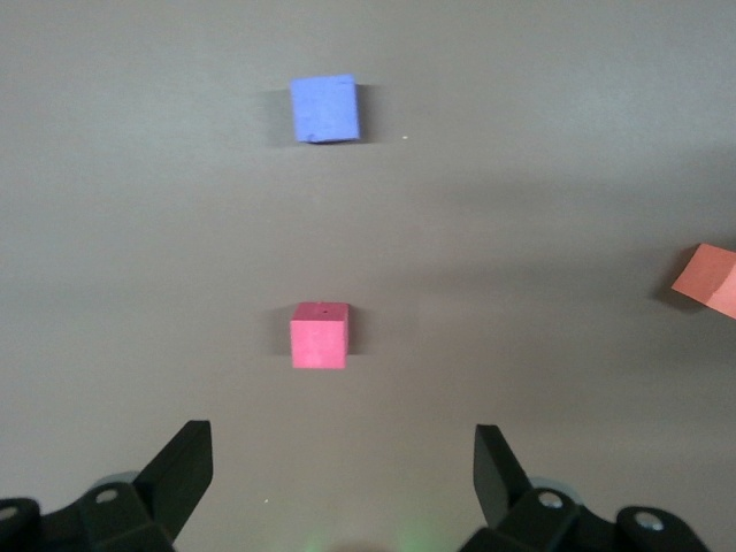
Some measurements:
Pushing a blind up over this picture from the bottom, which disappears first: the pinkish-red cube located at <317, 322> or the purple-blue cube located at <323, 100>?
Options: the pinkish-red cube | the purple-blue cube
Answer:
the pinkish-red cube
Scanning the photo from top to bottom, do you reach the pinkish-red cube located at <317, 322> after the purple-blue cube located at <323, 100>?
Options: no | yes
Answer:
yes
